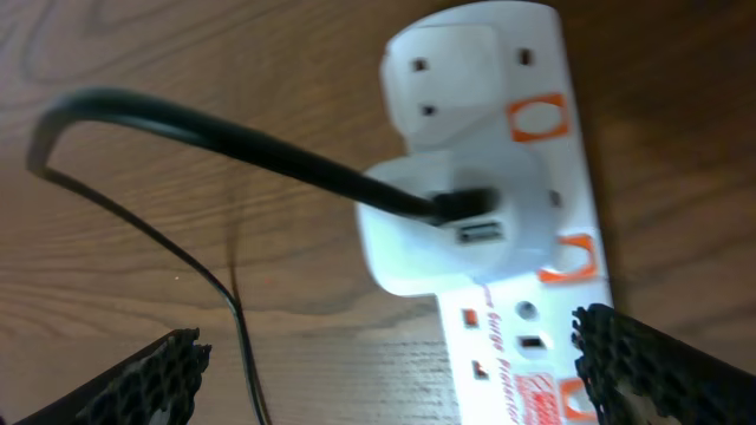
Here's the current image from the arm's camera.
To center on the white adapter near (510,266), the arm must translate right.
Only counting the approach direction, the white adapter near (510,266) is forward of the fingertip plane by 3.3 centimeters.
Viewed through the wrist-mounted camera, the white adapter near (510,266) is displaced vertically from the gripper's boresight by 0.4 centimeters up.
